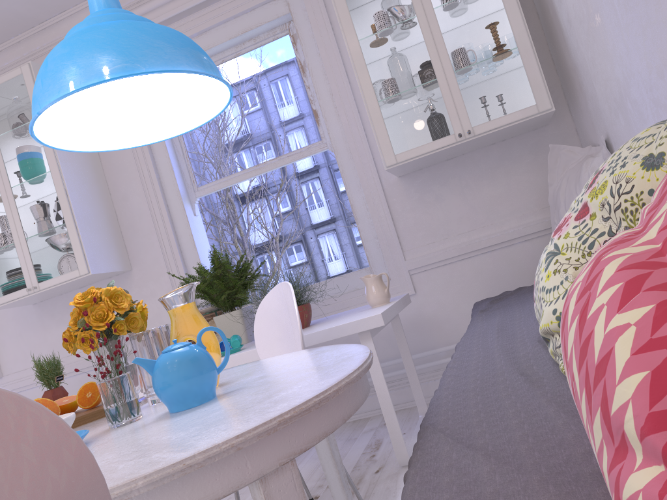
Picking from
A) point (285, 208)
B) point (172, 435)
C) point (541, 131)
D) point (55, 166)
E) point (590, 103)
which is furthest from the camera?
point (285, 208)

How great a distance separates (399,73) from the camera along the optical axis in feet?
9.19

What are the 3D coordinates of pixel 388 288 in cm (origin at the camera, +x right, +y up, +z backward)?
(25, -17, -263)

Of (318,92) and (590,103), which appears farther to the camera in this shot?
(318,92)

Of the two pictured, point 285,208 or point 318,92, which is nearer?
point 318,92

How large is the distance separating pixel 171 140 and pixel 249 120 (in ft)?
1.80

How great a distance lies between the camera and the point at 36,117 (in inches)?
57.4

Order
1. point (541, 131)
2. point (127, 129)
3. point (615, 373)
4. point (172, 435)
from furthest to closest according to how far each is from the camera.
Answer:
point (541, 131), point (127, 129), point (172, 435), point (615, 373)

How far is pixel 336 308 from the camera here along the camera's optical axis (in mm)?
3335

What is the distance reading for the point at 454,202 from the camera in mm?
3139

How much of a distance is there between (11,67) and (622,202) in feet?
13.3

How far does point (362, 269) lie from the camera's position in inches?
131

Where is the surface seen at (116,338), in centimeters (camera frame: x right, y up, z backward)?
(-57, -23, -151)

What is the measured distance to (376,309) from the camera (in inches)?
97.7

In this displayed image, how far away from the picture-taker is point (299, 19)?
3.38 metres

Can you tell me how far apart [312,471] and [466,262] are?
4.43 feet

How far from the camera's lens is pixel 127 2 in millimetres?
3627

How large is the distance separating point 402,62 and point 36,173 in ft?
7.27

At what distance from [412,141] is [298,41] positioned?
1167 millimetres

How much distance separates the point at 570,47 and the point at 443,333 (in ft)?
5.10

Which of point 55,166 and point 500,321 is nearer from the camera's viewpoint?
point 500,321

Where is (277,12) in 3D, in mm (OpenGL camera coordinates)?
(-333, 1402, -3411)

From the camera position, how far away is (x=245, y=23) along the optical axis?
11.4 ft
